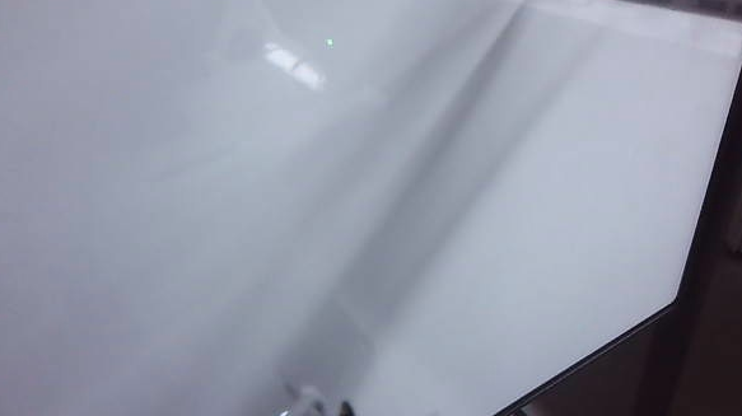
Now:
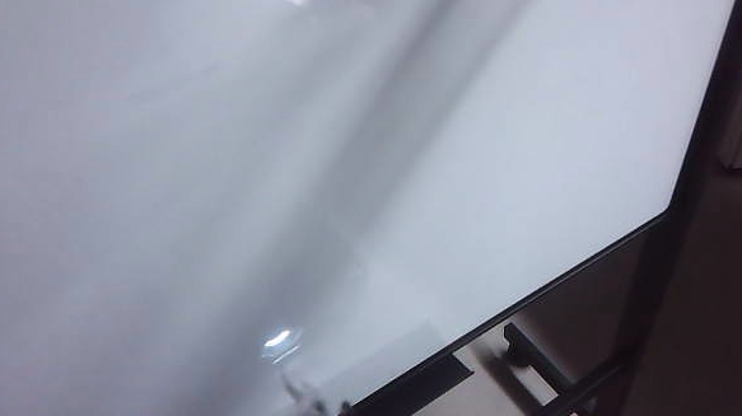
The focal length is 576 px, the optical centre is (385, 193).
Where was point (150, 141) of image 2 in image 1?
[170, 222]
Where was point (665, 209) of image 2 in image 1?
[672, 300]
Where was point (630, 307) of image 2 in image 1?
[644, 396]
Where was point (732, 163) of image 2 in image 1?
[739, 247]
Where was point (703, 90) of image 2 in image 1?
[707, 178]
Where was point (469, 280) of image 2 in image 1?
[478, 365]
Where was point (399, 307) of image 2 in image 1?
[406, 393]
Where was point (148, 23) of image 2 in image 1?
[177, 111]
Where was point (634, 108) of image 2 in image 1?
[640, 195]
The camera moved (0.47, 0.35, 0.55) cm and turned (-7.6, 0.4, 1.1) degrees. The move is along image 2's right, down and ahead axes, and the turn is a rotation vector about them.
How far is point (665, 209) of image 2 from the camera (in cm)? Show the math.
Match in image 1: (672, 300)
Lens distortion: small
Corrected for the turn = (672, 300) rotated by (7.6, -0.4, -1.1) degrees = (664, 217)
Parallax in y = 217 - 209 = 8 px, too small to triangulate
Estimated depth: about 66.7 cm
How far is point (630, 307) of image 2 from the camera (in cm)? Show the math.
Match in image 1: (644, 396)
Lens distortion: small
Corrected for the turn = (644, 396) rotated by (7.6, -0.4, -1.1) degrees = (633, 308)
Parallax in x = 633 - 630 = 3 px, too small to triangulate
Estimated depth: about 84.6 cm
